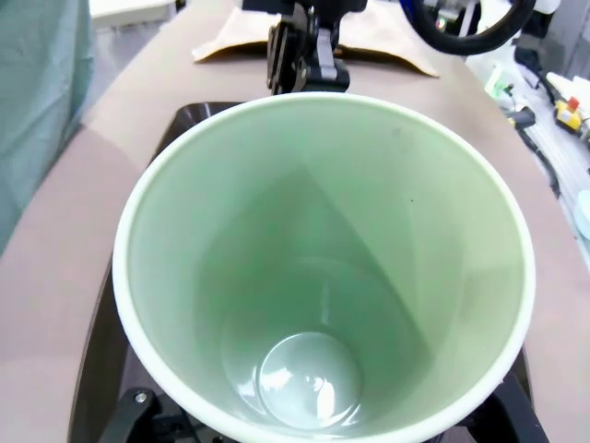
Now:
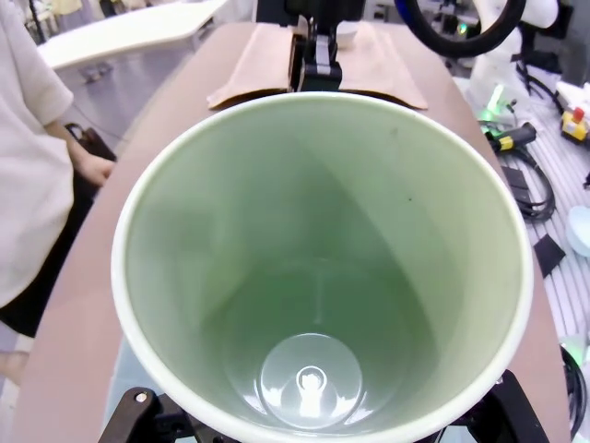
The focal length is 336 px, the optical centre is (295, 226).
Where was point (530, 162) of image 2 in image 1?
[531, 146]
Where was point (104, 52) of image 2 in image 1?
hidden
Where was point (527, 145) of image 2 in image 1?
[526, 129]
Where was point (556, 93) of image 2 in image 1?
[547, 83]
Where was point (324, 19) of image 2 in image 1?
moved
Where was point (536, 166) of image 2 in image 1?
[537, 150]
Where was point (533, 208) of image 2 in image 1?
hidden
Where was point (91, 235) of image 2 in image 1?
[44, 201]
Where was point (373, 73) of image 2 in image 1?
[379, 37]
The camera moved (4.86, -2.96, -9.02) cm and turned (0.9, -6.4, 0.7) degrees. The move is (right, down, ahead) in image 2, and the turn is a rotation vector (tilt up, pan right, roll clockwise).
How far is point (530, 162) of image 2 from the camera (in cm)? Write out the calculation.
Match in image 1: (531, 146)
Lens distortion: too large to triangulate
Depth ≈ 65.6 cm
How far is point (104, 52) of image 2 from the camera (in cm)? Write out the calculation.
Match in image 1: hidden, so can't triangulate
Depth ≈ 96.4 cm
